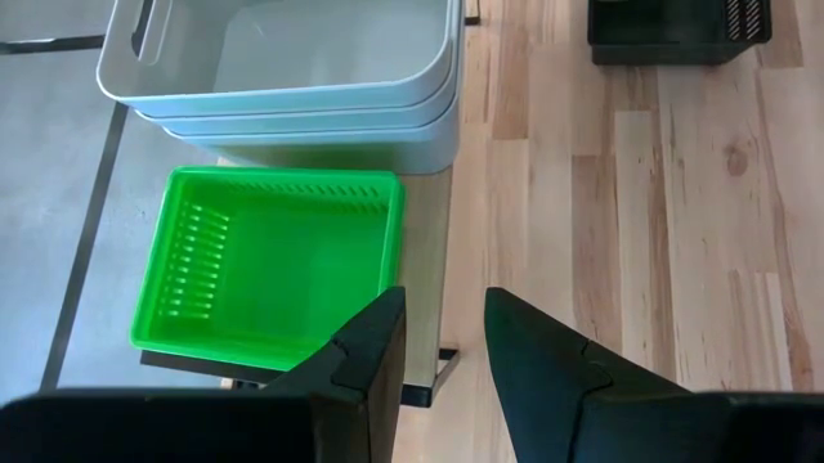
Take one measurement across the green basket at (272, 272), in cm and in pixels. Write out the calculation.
True size ≈ 11.8 cm
Edge pixels: (253, 367), (283, 170)
Size in the image = √((283 - 253)² + (367 - 170)²) = 199 px
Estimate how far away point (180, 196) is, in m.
0.272
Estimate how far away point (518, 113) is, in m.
0.464
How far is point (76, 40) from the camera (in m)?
1.839
